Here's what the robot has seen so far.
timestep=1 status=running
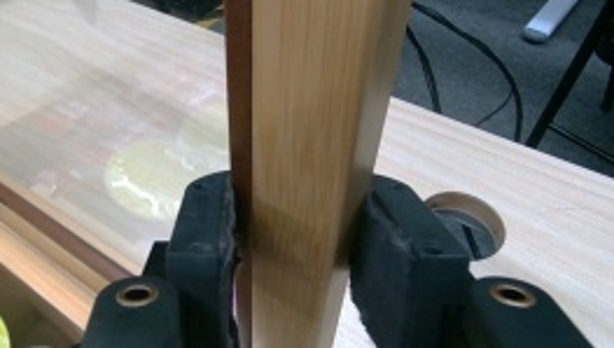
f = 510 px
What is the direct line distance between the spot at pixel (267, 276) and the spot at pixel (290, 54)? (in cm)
about 4.8 cm
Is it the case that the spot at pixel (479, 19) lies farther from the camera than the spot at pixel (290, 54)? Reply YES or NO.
YES
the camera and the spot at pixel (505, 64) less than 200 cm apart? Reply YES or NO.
YES
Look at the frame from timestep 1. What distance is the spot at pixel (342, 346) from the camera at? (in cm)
about 25.9 cm
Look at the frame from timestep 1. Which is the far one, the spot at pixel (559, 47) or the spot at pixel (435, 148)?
the spot at pixel (559, 47)
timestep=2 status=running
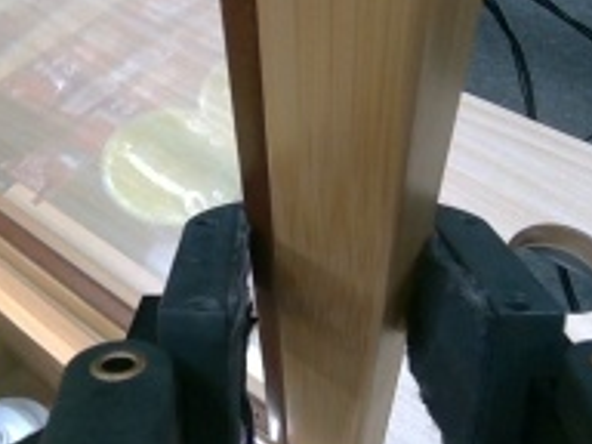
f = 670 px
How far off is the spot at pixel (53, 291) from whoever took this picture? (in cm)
about 21.0 cm
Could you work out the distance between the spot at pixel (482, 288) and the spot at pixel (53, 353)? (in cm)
about 15.6 cm
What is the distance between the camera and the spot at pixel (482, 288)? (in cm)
about 7.8 cm
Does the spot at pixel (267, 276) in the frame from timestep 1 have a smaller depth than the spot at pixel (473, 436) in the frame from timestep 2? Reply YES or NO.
NO
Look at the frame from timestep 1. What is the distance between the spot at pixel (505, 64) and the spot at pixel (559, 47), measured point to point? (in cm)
about 18.4 cm
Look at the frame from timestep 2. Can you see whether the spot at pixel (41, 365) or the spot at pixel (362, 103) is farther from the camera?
the spot at pixel (41, 365)
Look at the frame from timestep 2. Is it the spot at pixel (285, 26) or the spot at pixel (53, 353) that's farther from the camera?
the spot at pixel (53, 353)
